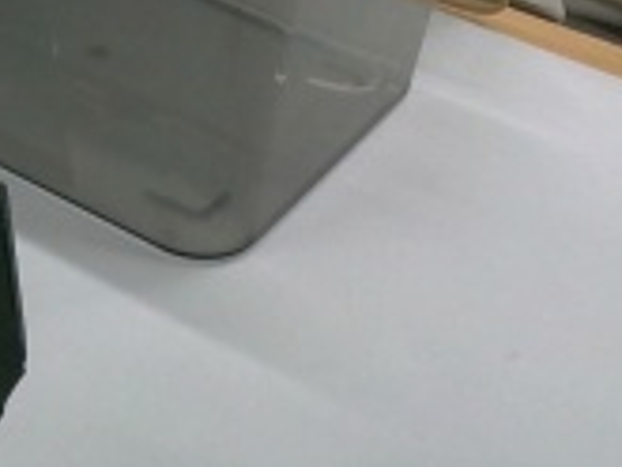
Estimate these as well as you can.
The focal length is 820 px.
point column 499, row 171 distance to camera: 12.3 in.
point column 243, row 355 depth: 8.7 in.
nearer item, point column 9, row 295 vs point column 488, row 39: Point column 9, row 295.
point column 39, row 224 vs point column 228, row 386 nearer: Point column 228, row 386.
camera depth of point column 401, row 235: 10.7 in.
point-to-point distance point column 488, row 39–point column 9, row 295: 14.0 in.
point column 499, row 171–point column 228, row 386 distance: 6.0 in.
